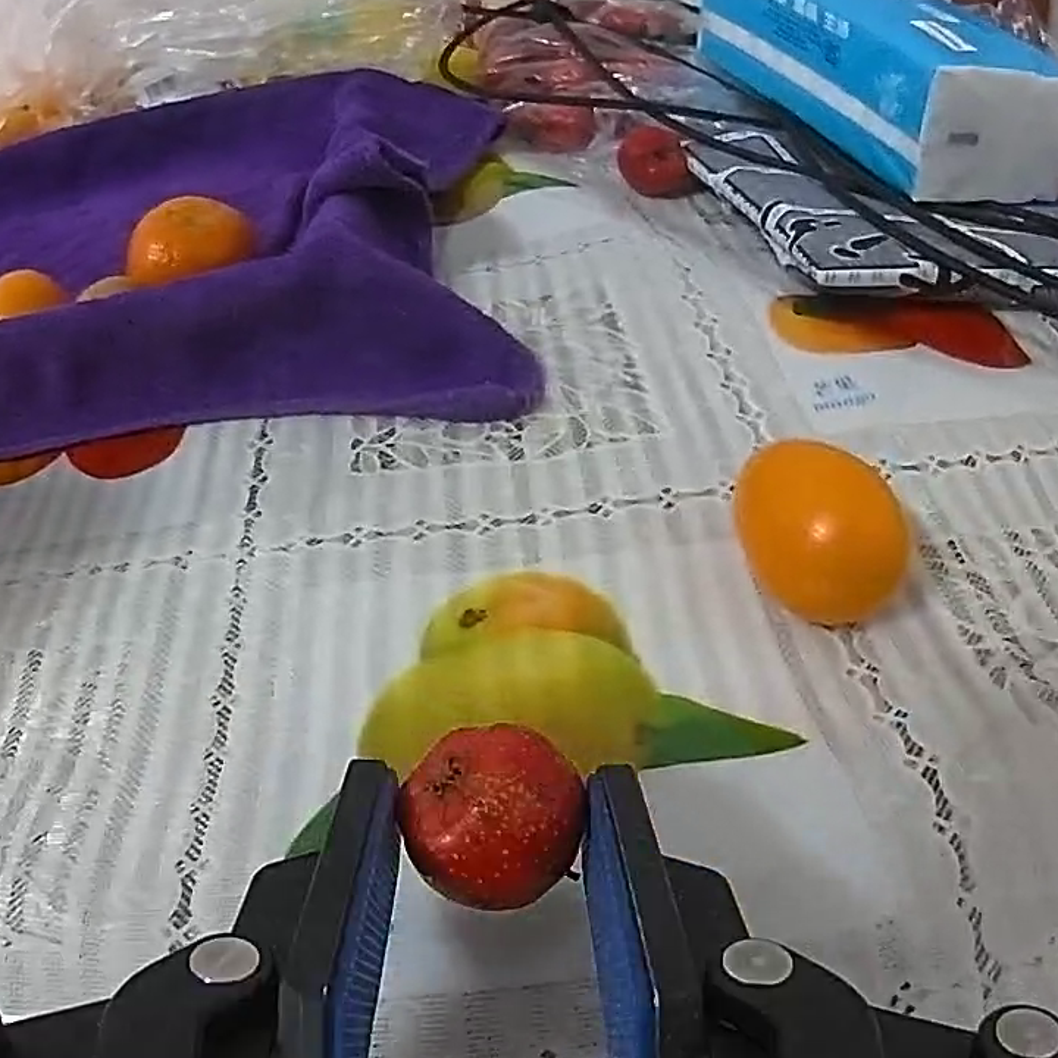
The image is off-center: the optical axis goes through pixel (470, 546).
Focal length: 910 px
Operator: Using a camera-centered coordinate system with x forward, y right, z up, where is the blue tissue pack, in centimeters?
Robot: (26.2, 13.3, 17.5)
